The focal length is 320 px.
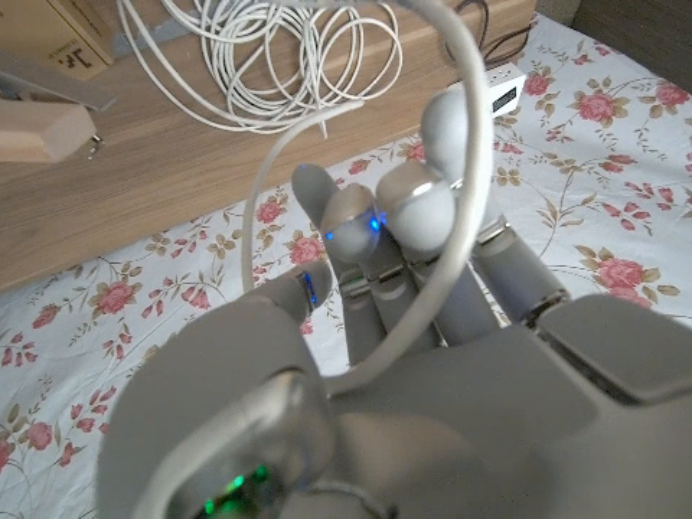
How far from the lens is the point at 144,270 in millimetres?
574

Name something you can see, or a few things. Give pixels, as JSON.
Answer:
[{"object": "cable", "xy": [470, 144]}]

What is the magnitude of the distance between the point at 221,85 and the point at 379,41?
0.789ft

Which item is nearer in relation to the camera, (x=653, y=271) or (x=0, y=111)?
(x=0, y=111)

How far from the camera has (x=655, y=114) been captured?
0.544 m

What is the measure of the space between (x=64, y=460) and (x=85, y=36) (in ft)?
1.594

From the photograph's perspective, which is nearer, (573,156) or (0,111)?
(0,111)

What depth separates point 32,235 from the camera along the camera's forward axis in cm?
51.8

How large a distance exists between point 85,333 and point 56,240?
148 millimetres

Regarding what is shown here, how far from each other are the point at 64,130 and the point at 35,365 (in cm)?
57.5

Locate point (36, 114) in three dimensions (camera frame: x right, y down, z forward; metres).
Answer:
(-0.130, -0.056, 0.140)

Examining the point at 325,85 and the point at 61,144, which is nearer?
the point at 61,144

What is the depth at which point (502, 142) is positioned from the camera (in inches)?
23.71

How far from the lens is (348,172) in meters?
0.615

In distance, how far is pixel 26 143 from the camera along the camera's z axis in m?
0.135

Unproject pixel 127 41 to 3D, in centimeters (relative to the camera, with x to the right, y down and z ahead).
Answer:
(-25.3, -23.3, 38.7)

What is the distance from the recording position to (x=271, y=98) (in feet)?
1.617

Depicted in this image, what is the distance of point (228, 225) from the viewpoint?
0.593 meters
